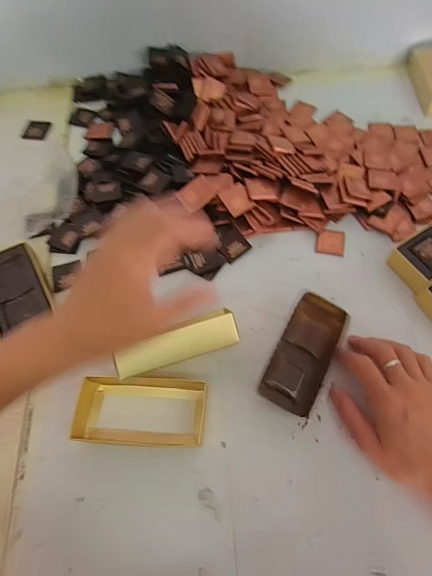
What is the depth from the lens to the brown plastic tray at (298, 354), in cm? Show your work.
Edges: (329, 301), (280, 407)
Real size across the view ≈ 11.6 cm
Apparent size = √((329 - 280)² + (407 - 301)²) = 117 px
Focal length ≈ 370 px
Distance from the camera = focal length · real size / apparent size = 370 · 11.6 / 117 = 36.7 cm
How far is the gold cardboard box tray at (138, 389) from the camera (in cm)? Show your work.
Edges: (75, 410), (205, 413)
Real size across the view ≈ 12.4 cm
Apparent size = √((205 - 75)² + (413 - 410)²) = 130 px
Distance from the camera = focal length · real size / apparent size = 370 · 12.4 / 130 = 35.3 cm
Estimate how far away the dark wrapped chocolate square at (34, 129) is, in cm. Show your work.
Edges: (21, 138), (51, 123)
Real size across the view ≈ 4.8 cm
Apparent size = √((51 - 21)² + (138 - 123)²) = 34 px
Distance from the camera = focal length · real size / apparent size = 370 · 4.8 / 34 = 52.2 cm
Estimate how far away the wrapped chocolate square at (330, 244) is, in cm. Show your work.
Edges: (315, 243), (345, 243)
Real size across the view ≈ 3.5 cm
Apparent size = 345 - 315 = 30 px
Distance from the camera = focal length · real size / apparent size = 370 · 3.5 / 30 = 43.2 cm
